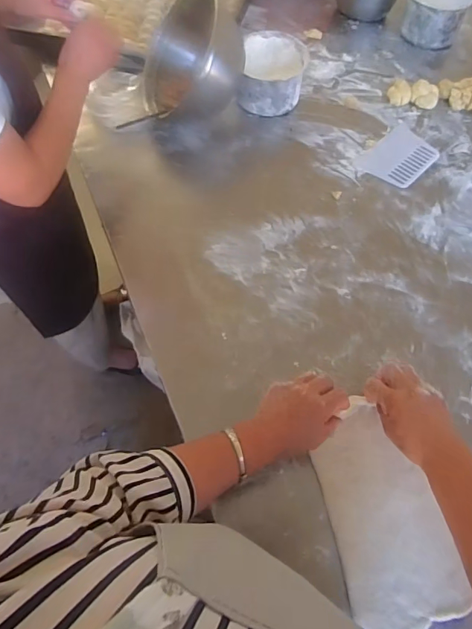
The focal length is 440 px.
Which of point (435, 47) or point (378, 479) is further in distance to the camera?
point (435, 47)

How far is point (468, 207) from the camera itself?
782 millimetres

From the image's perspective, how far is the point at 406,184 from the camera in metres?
0.818

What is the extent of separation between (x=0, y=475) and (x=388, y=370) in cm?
124.0

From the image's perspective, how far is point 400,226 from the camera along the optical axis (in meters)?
0.769

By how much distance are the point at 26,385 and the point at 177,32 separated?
1.149m

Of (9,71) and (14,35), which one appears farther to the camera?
(14,35)

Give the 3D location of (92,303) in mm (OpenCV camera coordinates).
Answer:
(-351, -28, 1097)

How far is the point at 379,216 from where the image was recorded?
0.775m

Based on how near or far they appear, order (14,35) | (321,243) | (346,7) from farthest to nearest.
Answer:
(346,7) > (14,35) > (321,243)

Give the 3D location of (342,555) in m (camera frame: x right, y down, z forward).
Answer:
(0.130, 0.295, 0.537)

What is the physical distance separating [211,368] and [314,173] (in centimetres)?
42.7

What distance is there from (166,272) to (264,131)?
37.8cm

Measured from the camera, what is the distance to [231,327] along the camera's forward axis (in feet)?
2.236

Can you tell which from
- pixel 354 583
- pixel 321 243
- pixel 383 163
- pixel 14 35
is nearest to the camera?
pixel 354 583

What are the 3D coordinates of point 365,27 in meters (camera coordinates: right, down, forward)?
(0.318, -0.701, 1.051)

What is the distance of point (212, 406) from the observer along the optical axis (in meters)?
0.625

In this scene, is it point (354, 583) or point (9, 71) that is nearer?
point (354, 583)

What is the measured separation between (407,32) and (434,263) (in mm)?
644

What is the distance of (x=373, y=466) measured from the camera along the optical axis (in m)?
0.577

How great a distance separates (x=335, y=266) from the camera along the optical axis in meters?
0.734

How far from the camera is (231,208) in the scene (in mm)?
787

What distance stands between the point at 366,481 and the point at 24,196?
0.614m
